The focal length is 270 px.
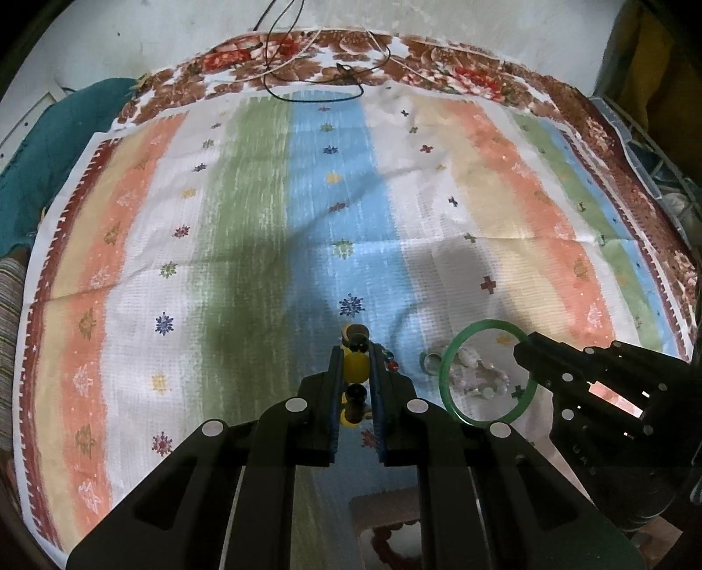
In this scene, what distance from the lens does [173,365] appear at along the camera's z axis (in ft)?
0.646

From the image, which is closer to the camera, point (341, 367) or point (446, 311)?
point (341, 367)

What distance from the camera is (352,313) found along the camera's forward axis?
0.785ft

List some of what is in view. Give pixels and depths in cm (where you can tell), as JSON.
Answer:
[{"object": "thin dark cord", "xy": [316, 83]}, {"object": "striped cloth", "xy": [246, 246], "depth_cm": 26.1}, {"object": "bangle", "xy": [487, 373]}]

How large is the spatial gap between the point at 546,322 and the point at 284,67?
2.349 ft

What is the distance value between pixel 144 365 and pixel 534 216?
0.509 meters

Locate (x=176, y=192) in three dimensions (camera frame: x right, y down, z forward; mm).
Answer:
(-242, -131, 288)

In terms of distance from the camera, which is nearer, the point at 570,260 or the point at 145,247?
the point at 145,247

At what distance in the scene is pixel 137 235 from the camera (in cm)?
25.5

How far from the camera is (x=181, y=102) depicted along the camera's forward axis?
1.312 feet

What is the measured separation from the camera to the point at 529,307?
9.91 inches

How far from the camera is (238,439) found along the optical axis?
66 millimetres

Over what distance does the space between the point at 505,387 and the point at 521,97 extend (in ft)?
2.611

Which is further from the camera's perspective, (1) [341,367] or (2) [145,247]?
(2) [145,247]

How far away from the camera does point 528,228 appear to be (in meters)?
0.304

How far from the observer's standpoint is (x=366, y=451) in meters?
0.187

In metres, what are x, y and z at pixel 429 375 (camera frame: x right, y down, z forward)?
(0.064, 0.074, 0.218)

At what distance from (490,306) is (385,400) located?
0.210 metres
